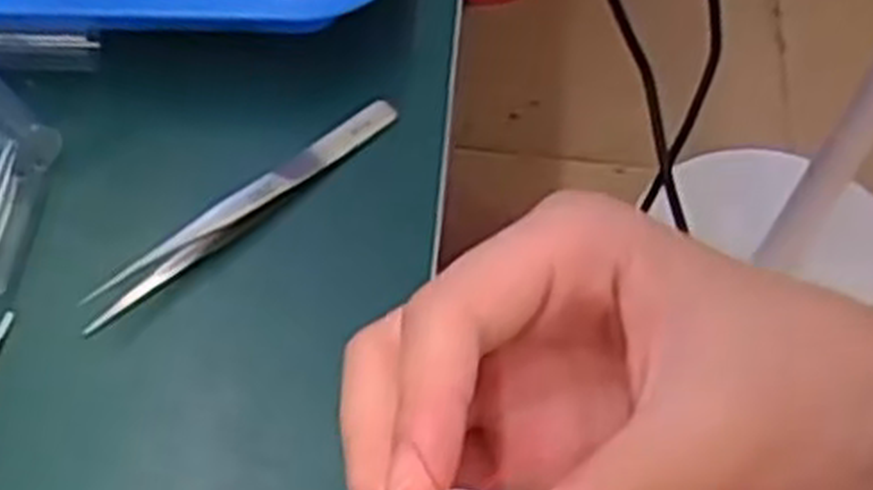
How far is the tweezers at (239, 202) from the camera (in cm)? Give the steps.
Edge pixels: (93, 313), (393, 107)
True size parallel to the image plane ~ 12.0 cm
Size in pixels = sqrt((393 - 93)**2 + (313 - 107)**2) = 364 px
Focal length ~ 1120 px
Depth = focal length * true size / size in pixels = 1120 * 12.0 / 364 = 36.9 cm
